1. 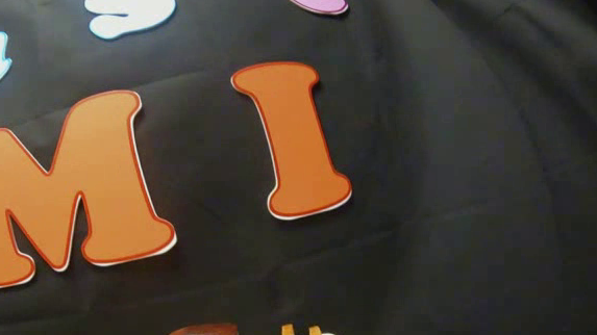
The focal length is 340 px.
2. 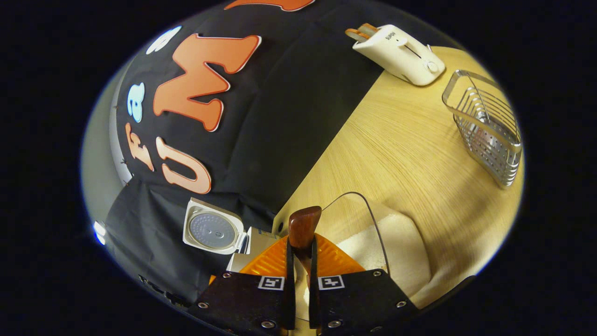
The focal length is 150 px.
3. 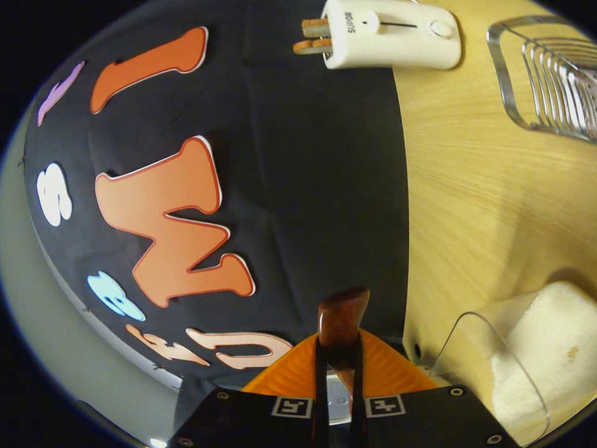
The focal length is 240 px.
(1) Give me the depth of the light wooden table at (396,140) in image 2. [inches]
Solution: 9.9 in
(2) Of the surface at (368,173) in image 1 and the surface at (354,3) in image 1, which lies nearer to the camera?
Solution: the surface at (368,173) in image 1
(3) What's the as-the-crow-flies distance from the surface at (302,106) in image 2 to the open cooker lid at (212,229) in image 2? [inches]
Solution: 23.5 in
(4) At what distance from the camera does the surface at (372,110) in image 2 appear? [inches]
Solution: 13.8 in
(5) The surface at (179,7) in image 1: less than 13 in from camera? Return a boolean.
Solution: false
